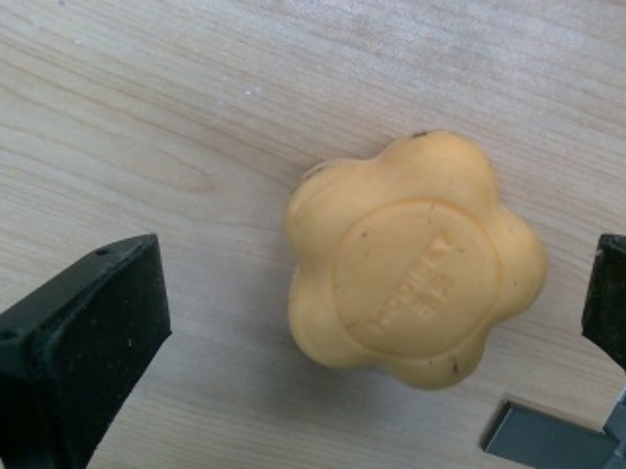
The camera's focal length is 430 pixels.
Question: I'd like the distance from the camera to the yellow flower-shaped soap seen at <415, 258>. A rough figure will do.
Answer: approx. 9 centimetres

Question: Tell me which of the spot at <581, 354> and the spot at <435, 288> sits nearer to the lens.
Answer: the spot at <435, 288>

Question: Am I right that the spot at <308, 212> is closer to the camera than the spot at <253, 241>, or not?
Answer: yes

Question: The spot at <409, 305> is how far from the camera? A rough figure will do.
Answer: approx. 9 centimetres

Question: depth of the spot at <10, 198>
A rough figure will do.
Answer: approx. 13 centimetres

